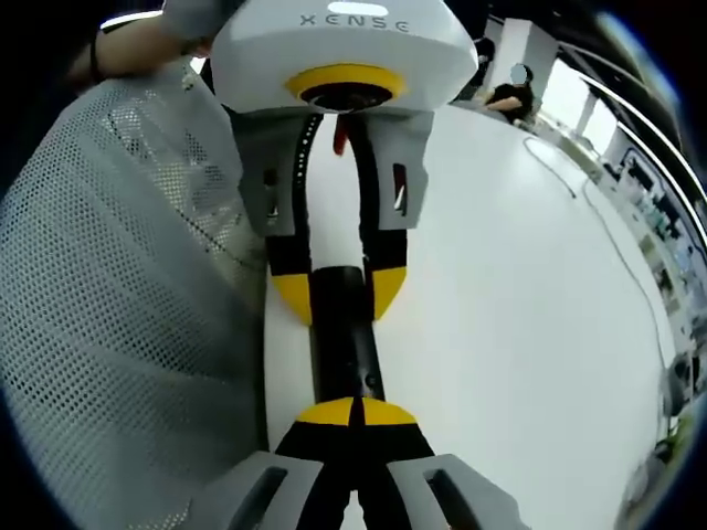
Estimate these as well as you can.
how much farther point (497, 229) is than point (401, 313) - 6.1 cm
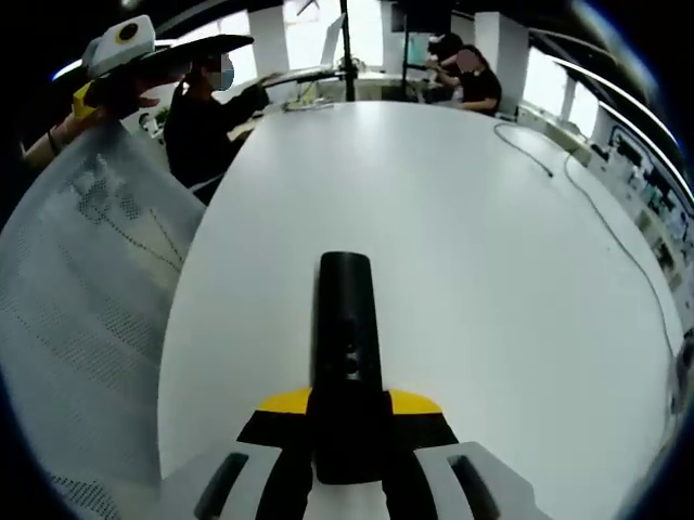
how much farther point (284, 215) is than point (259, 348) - 7.9 cm
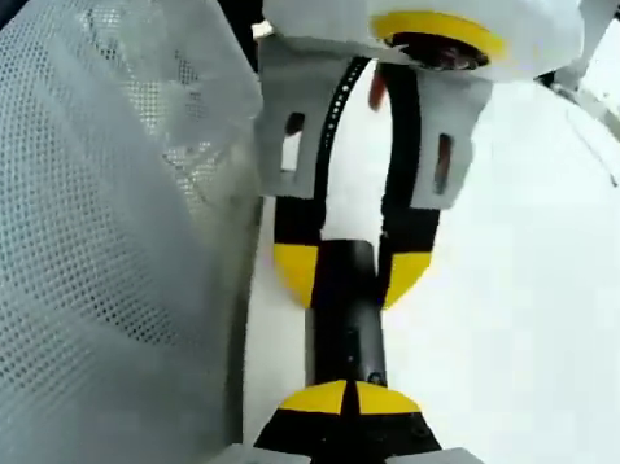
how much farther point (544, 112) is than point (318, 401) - 30.7 cm
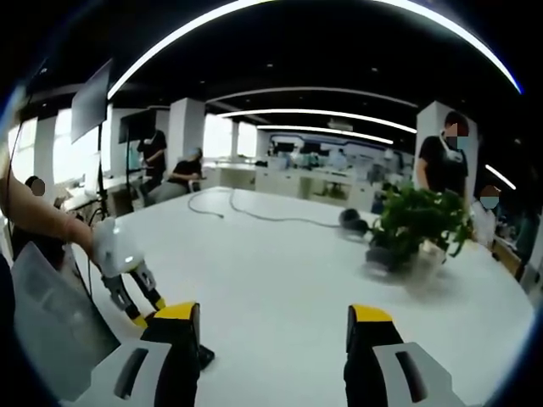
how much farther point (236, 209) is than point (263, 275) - 44.7 cm
